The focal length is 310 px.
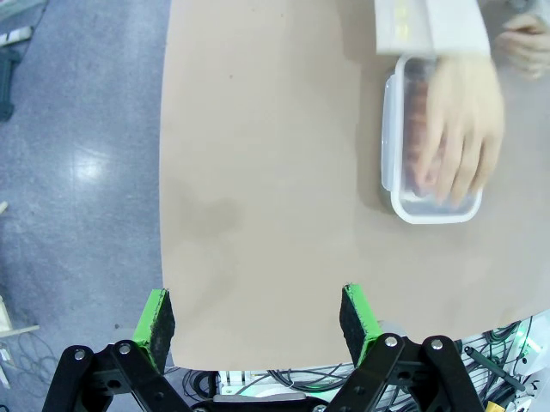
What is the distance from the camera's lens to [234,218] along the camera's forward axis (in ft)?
1.167

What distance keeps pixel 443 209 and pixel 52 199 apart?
1377 millimetres

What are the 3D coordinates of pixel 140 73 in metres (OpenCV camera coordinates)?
(-0.522, -0.533, 1.056)

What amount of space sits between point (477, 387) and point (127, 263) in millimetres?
1364

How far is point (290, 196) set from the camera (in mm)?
359

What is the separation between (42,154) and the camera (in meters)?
1.055

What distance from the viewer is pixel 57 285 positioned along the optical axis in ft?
3.844

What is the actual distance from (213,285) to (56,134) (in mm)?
1151

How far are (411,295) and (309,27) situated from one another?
383mm

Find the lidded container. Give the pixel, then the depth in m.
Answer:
[391,164], 0.340 m

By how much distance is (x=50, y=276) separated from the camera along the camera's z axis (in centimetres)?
115.9

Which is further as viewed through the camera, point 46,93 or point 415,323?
point 46,93

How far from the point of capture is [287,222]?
0.365 metres

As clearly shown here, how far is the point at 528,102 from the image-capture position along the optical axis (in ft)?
1.242

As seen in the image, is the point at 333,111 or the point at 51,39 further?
the point at 51,39

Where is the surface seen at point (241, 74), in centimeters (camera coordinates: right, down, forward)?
(-3.7, -15.1, 32.4)

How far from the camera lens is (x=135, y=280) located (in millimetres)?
1221

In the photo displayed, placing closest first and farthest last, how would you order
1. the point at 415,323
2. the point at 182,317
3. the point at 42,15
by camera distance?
the point at 182,317, the point at 415,323, the point at 42,15
